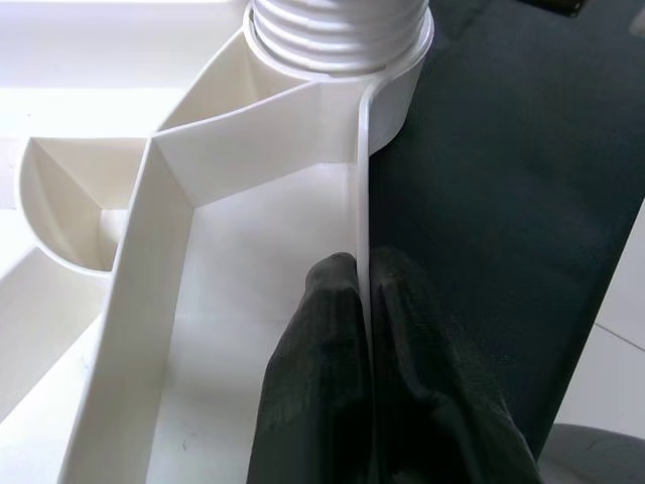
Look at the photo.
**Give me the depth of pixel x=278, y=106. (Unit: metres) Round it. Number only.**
0.13

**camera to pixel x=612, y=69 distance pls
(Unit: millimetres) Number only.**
186

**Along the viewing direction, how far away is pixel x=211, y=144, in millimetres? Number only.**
134

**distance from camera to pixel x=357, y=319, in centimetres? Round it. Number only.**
7

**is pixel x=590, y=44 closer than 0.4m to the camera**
yes

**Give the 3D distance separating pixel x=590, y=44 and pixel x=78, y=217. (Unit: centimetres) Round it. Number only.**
23

